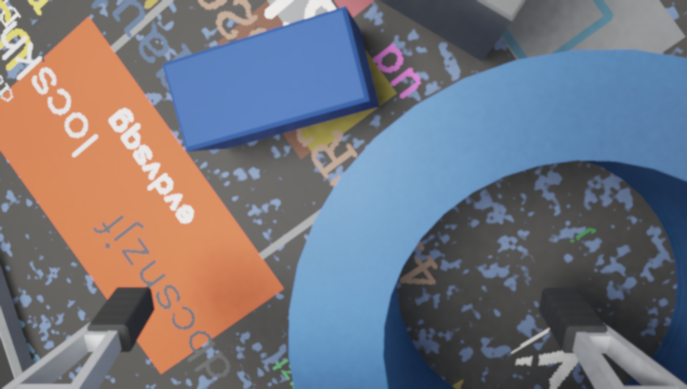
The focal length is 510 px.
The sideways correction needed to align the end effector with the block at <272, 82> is 2 centimetres left.
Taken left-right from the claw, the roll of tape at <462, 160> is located 2 centimetres right.
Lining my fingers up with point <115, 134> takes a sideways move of 7 centimetres left.
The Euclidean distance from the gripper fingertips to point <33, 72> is 12 centimetres.
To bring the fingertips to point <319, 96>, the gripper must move 1 centimetre left, 5 centimetres up and 1 centimetre forward.
